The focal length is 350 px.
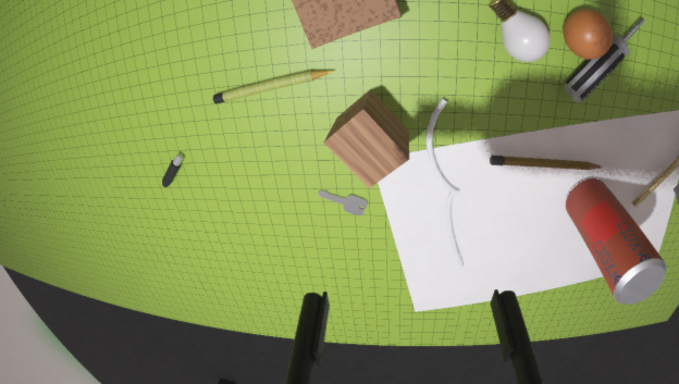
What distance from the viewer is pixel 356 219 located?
367 mm

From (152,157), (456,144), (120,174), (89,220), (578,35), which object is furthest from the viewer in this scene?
(89,220)

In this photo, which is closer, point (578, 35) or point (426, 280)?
point (578, 35)

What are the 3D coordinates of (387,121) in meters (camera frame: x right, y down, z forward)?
(0.038, -0.057, 0.272)

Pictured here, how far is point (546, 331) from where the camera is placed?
1.400 feet

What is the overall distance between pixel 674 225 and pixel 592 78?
0.894 ft

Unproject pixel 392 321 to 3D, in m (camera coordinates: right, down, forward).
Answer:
(0.070, 0.180, 0.453)

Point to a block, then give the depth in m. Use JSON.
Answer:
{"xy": [369, 139], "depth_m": 0.255}

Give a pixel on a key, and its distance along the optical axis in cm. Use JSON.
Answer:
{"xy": [348, 202], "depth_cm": 35.4}

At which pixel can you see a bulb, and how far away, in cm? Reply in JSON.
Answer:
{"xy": [520, 32], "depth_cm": 20.9}

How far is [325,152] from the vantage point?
33.1cm

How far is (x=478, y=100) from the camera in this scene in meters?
0.277

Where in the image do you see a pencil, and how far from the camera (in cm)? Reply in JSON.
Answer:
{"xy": [542, 162], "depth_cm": 28.5}

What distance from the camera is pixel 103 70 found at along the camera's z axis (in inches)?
12.62

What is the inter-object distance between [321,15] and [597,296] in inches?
19.36

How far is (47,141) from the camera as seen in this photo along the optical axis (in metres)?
0.395

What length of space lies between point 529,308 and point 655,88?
0.324 m

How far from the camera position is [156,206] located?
41.2cm

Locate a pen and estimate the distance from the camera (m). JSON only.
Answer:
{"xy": [269, 85], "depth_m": 0.294}

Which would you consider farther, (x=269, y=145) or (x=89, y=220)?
(x=89, y=220)

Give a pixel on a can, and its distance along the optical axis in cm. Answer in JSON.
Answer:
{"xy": [615, 242], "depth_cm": 21.6}

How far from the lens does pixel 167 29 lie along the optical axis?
0.288 metres

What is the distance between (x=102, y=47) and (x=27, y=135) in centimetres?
26.5
